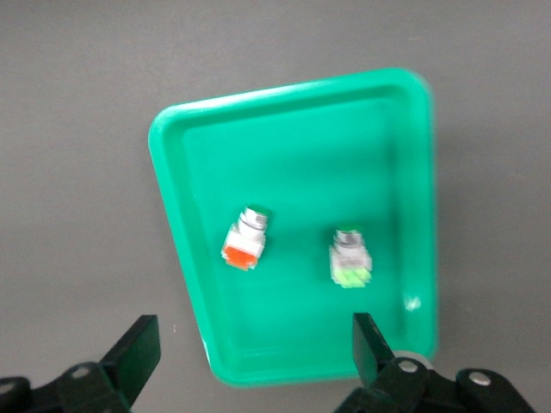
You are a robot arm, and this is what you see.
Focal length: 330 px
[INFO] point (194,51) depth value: 31.6 cm
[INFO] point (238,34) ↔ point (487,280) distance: 37.7 cm
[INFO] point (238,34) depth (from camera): 31.1 cm
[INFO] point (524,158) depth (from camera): 33.7 cm
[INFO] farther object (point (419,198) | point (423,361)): point (423,361)
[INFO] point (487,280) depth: 38.1 cm
